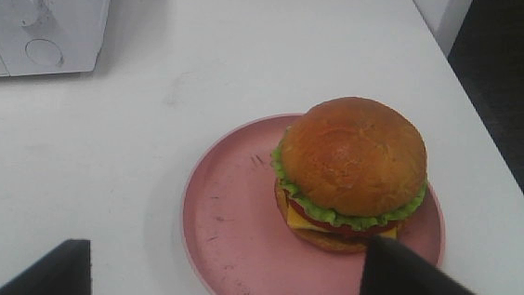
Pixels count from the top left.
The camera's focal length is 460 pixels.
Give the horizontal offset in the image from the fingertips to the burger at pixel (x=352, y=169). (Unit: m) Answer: right 0.090
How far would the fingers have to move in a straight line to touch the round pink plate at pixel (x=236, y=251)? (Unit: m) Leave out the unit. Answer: 0.262
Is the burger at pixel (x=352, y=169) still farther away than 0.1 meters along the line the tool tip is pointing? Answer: Yes.
